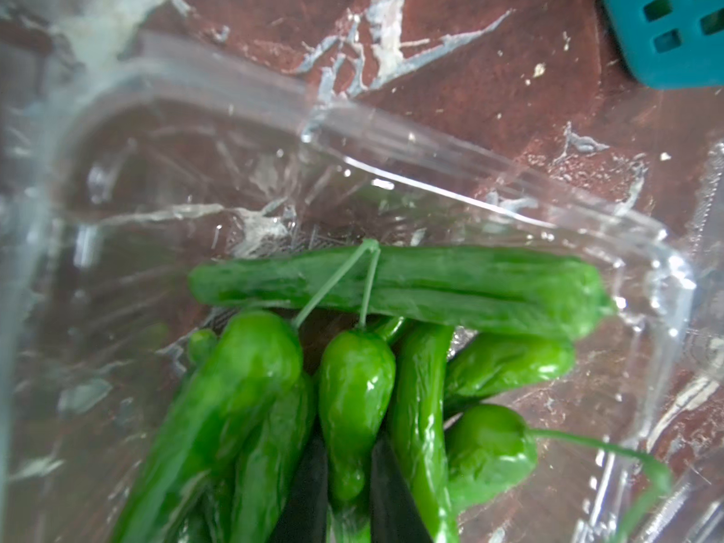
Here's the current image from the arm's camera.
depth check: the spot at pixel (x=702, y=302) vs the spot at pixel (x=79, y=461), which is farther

spot at pixel (x=702, y=302)

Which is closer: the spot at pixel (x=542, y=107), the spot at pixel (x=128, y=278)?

spot at pixel (x=128, y=278)

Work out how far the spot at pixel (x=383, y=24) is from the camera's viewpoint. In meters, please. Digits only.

0.101

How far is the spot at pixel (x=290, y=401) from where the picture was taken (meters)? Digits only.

0.094

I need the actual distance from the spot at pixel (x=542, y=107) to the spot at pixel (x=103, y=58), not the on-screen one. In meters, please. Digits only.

0.148

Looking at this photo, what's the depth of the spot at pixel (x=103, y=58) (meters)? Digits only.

0.082

